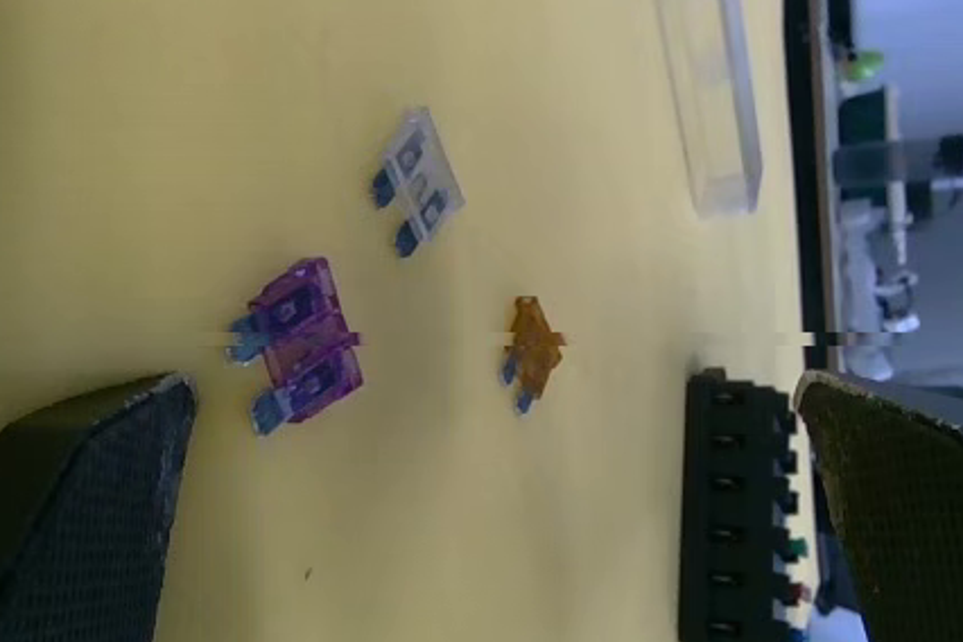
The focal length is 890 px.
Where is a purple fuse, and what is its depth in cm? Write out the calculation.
Pixel: (295, 326)
Edges: (267, 287), (318, 410)
Size in the image = √((318 − 267)² + (410 − 287)²) = 133 px
Real size ≈ 1.8 cm
Distance from the camera = focal length × real size / size in the image = 890 × 1.8 / 133 = 12.0 cm
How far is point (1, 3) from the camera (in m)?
0.08
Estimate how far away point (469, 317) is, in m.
0.16
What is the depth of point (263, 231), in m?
0.11
